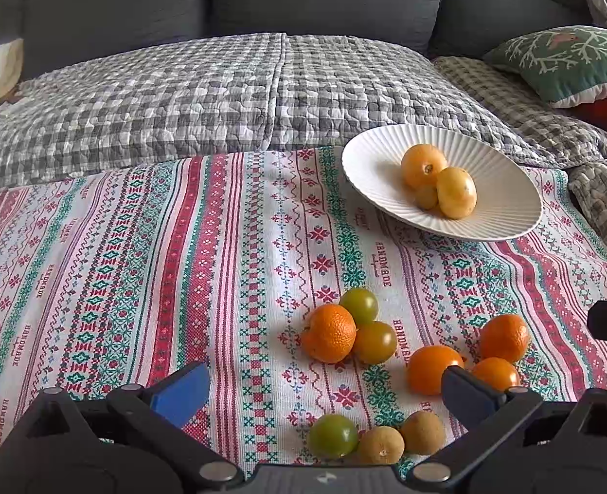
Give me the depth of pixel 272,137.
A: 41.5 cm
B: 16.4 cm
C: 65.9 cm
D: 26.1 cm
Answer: A
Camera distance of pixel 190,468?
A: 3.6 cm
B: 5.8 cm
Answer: B
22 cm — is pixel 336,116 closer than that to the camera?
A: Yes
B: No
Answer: B
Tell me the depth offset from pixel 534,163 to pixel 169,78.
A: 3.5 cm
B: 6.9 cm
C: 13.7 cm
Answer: B
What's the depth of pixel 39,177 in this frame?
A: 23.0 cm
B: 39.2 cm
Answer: B
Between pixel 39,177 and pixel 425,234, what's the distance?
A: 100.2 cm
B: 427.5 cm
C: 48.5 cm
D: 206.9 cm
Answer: C
